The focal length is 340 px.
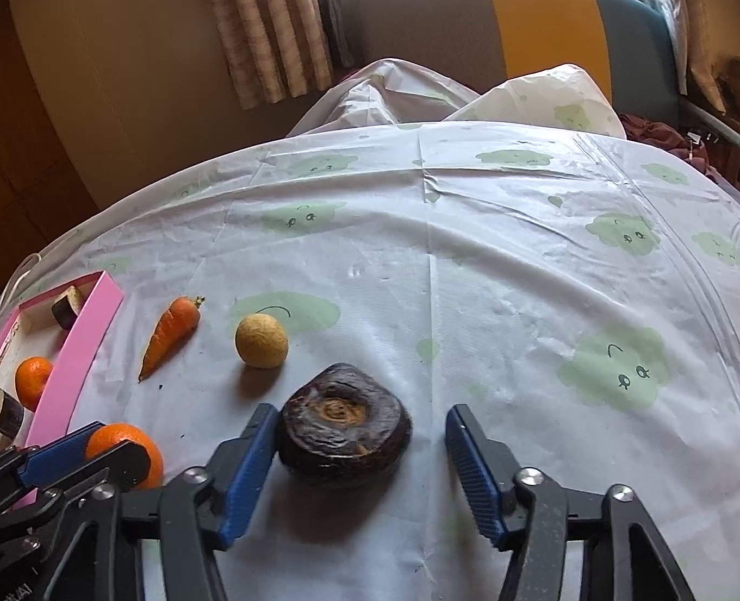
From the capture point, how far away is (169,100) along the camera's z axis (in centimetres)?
94.7

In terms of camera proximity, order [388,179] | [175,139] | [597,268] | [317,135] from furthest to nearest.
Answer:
[175,139], [317,135], [388,179], [597,268]

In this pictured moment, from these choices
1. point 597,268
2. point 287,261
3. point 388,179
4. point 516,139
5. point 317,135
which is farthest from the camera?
point 317,135

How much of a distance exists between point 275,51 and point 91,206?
129.3 cm

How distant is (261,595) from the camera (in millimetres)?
79

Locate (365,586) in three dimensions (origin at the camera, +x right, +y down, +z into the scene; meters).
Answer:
(-0.001, 0.094, 0.081)

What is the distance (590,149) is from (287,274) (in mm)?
317

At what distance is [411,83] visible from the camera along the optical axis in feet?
1.846

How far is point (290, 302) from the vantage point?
0.597 feet

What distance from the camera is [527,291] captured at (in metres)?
0.158

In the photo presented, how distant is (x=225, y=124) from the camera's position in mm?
1032

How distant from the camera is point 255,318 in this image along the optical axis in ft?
0.484

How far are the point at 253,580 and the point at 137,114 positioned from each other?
5.069 ft

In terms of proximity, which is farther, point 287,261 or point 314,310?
point 287,261

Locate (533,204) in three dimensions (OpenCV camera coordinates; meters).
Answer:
(0.115, -0.069, 0.209)

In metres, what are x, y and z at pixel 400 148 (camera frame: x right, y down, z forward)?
(0.030, -0.146, 0.297)

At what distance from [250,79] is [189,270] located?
893mm

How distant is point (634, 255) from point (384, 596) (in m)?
0.224

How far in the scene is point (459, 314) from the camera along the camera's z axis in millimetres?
156

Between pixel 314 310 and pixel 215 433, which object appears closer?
pixel 215 433

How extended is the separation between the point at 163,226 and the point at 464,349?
12.06 inches

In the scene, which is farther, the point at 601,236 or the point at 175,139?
the point at 175,139

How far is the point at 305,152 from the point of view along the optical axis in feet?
1.076
